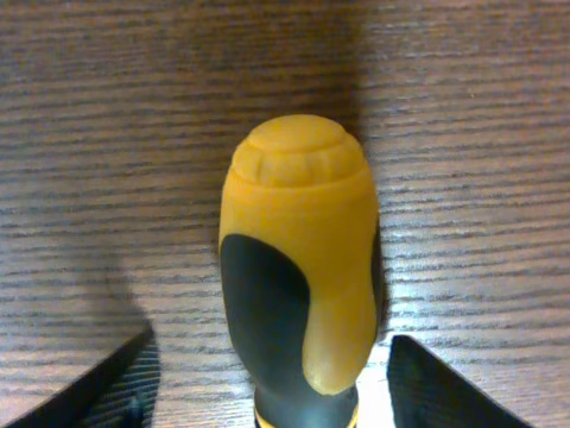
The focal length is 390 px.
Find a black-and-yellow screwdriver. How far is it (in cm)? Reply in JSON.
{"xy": [301, 257], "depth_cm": 5.7}
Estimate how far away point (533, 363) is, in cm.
11.2
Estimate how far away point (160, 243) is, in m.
0.086
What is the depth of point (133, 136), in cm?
7.7
